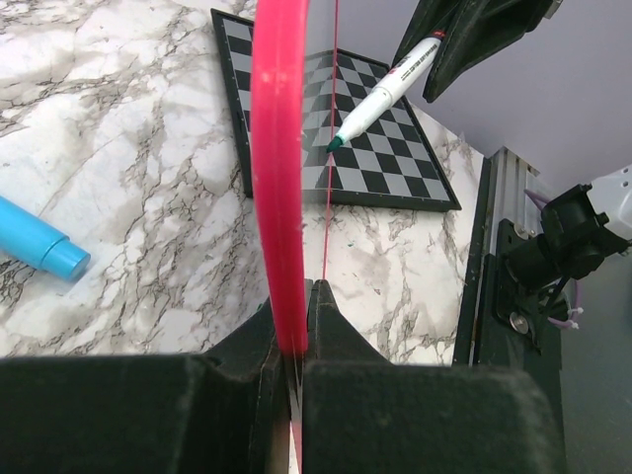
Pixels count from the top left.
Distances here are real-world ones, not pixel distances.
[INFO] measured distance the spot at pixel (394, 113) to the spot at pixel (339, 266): 31cm
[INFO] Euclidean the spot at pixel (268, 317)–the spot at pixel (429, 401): 8cm
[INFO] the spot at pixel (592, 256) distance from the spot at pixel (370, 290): 26cm
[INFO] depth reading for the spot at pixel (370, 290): 42cm
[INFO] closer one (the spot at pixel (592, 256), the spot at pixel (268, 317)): The spot at pixel (268, 317)
